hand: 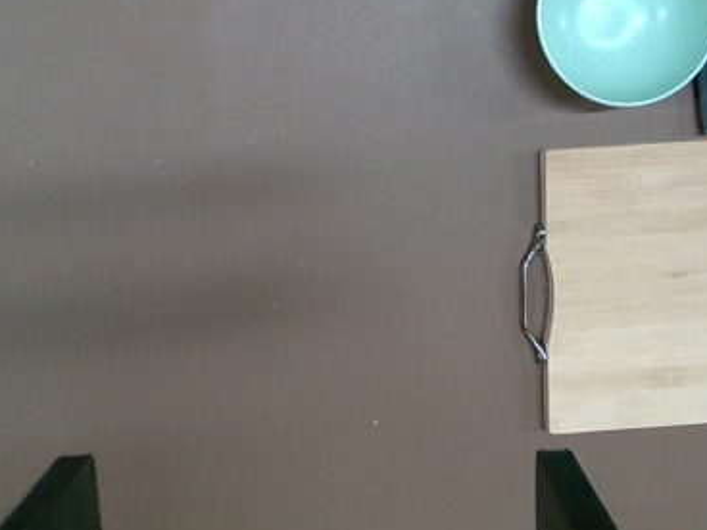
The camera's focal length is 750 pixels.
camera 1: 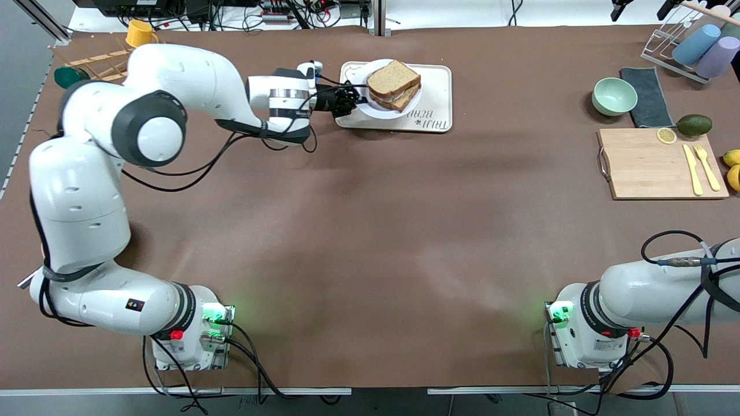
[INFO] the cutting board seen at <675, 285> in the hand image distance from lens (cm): 59.1
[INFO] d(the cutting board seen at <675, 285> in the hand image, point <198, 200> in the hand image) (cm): 38.4
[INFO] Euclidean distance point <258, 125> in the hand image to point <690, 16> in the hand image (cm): 33.0
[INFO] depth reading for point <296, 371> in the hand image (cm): 61.6
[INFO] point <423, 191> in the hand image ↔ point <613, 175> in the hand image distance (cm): 14.8
